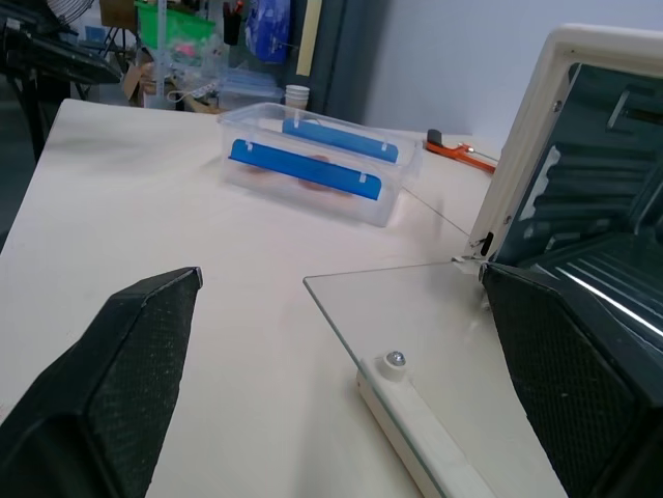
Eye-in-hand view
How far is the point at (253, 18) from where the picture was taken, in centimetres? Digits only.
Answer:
105.3
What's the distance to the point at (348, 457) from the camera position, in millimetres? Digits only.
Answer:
187
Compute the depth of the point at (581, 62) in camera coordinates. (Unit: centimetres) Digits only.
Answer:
23.1
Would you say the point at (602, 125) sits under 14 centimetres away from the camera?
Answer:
No.
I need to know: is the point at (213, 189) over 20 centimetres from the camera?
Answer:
Yes.
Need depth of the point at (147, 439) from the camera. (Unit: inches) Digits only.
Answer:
2.7
